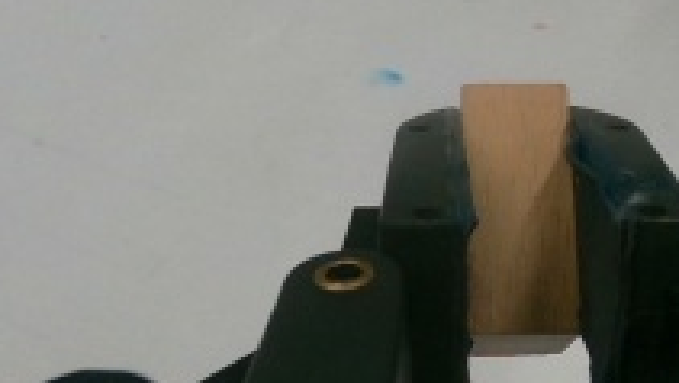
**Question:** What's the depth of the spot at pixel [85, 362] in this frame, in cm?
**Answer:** 23.8

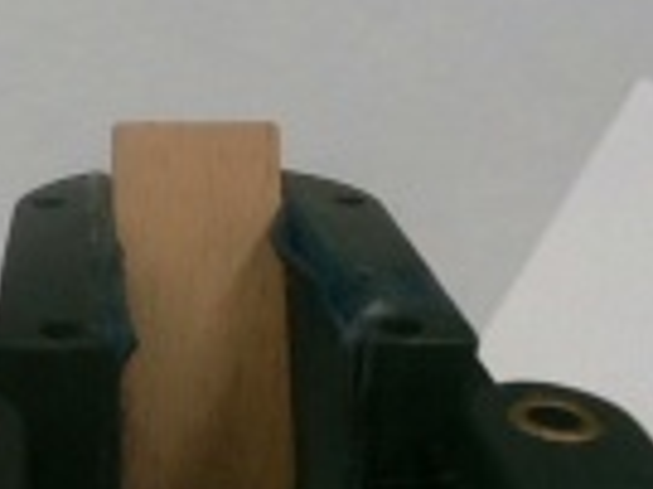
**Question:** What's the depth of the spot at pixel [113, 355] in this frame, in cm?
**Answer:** 8.0

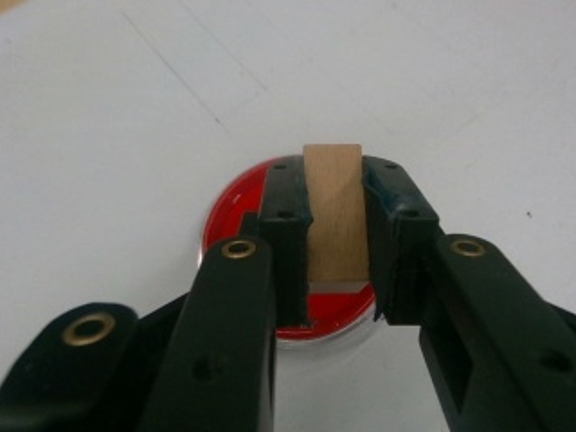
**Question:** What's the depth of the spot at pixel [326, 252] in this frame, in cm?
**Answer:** 10.2

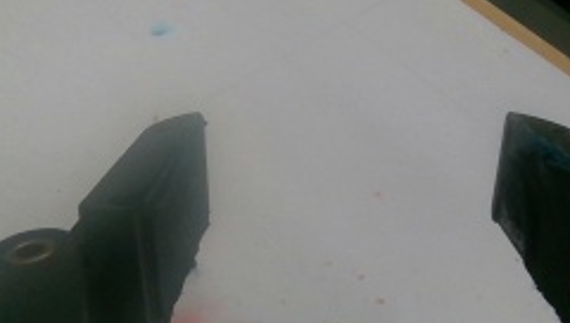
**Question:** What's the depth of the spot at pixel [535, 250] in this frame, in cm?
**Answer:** 8.8

